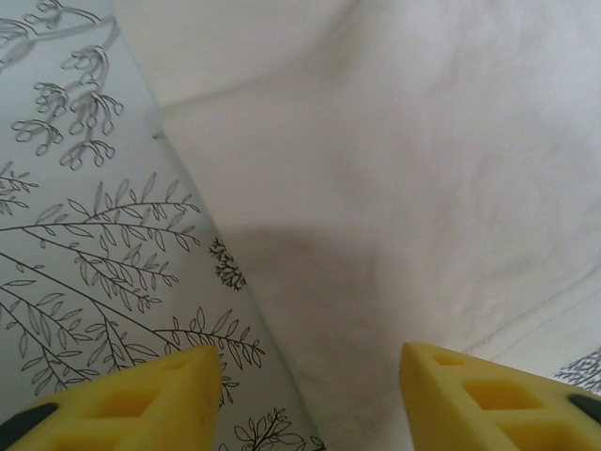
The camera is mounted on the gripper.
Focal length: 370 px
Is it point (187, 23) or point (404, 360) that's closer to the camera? point (404, 360)
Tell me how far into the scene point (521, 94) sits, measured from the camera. approximately 11.7 cm
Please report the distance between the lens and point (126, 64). approximately 11.1 cm
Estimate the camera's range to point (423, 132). approximately 11.4 cm
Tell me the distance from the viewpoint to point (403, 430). approximately 10.9 cm
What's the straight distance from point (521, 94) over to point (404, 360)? approximately 9.2 cm
